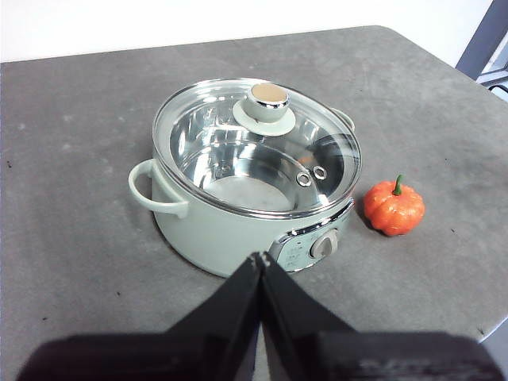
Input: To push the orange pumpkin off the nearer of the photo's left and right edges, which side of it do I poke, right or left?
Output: Left
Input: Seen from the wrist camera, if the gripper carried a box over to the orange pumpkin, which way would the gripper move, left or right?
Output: Right
